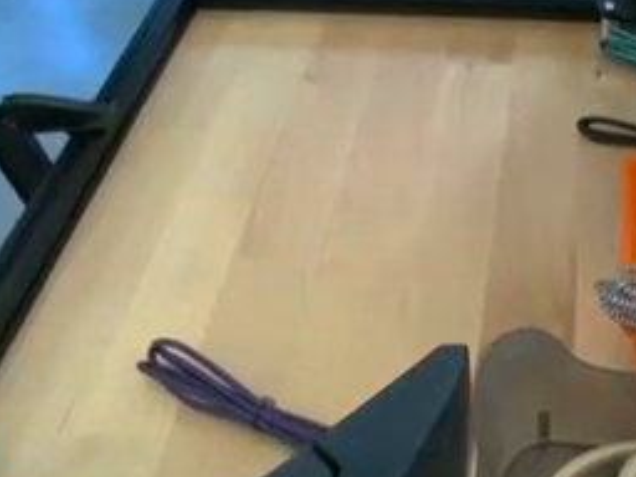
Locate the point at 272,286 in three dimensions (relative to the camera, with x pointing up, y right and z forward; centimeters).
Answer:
(-2.6, -2.2, 44.9)

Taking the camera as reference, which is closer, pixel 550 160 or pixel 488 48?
pixel 550 160

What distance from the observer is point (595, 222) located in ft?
1.430

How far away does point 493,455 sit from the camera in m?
0.343

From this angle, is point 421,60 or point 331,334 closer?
point 331,334

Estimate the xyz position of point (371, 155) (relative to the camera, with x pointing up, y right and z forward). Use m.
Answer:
(0.051, 0.034, 0.502)

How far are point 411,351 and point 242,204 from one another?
146 millimetres

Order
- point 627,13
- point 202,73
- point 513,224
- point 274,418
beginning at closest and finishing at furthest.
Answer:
point 274,418
point 513,224
point 627,13
point 202,73

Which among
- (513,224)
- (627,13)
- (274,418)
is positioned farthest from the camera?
(627,13)

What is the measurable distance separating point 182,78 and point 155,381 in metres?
0.240

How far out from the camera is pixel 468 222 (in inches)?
17.85

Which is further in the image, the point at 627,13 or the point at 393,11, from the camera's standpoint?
the point at 393,11

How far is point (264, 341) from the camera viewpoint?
0.427 m

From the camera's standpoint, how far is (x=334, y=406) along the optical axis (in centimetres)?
39.5

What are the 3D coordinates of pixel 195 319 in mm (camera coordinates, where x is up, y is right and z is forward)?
(-42, -61, 445)

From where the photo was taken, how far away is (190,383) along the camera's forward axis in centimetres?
40.6

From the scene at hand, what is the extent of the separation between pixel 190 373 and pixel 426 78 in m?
0.257

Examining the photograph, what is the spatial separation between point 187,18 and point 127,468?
1.157ft

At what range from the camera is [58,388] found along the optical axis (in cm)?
43.1

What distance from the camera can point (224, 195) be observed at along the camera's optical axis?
50.2 centimetres

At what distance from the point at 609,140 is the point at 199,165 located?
25.3 centimetres

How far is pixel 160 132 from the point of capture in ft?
1.796
